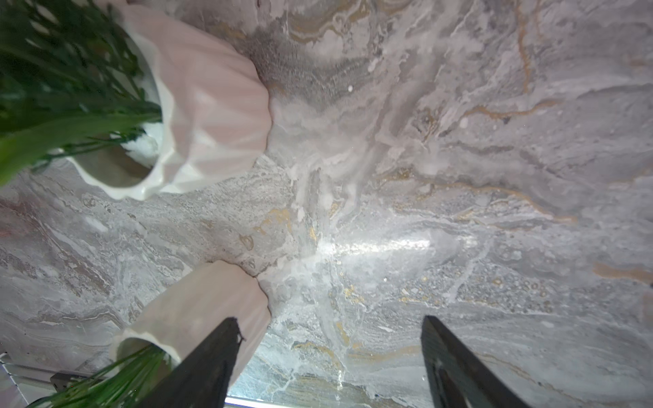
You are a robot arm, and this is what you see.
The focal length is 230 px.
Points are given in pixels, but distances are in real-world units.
- point-to-point distance pixel 343,100–pixel 261,84: 0.057 meters
- pixel 249,387 distance to camera: 0.266 meters
- pixel 559,54 distance from viewpoint: 0.115 meters
- distance between pixel 378,138 and pixel 158,255: 0.253 meters
- pixel 343,100 camera distance: 0.151 meters
